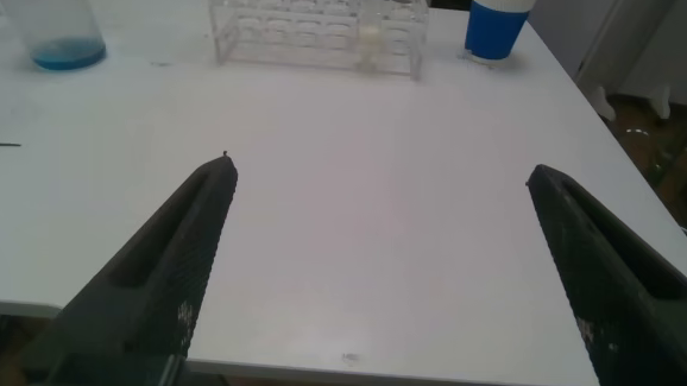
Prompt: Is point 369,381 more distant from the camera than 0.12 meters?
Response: yes

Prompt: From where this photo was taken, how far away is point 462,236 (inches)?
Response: 11.2 inches, roughly.

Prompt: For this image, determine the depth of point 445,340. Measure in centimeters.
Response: It's 22.9 centimeters away.

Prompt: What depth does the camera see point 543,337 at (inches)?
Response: 9.1 inches from the camera.

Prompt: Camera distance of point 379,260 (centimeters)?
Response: It's about 26.7 centimeters away.

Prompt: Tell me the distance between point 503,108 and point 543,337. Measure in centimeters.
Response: 25.9 centimeters or so.

